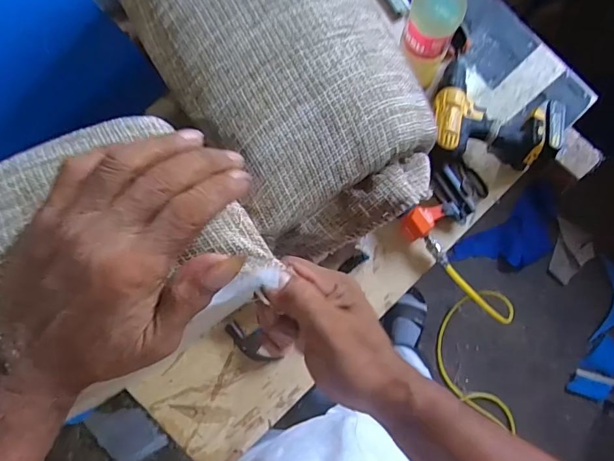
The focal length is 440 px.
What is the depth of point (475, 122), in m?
0.743
